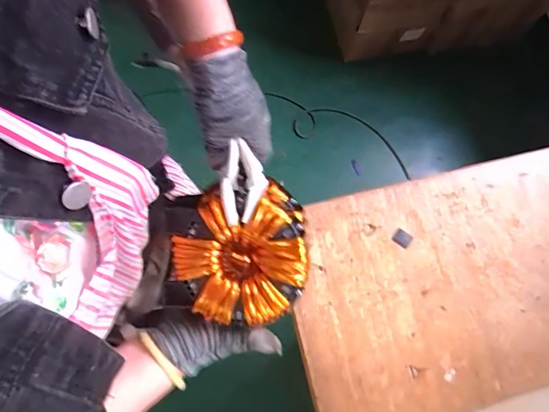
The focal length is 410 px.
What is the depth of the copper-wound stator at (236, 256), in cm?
42.0
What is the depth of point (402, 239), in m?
0.682
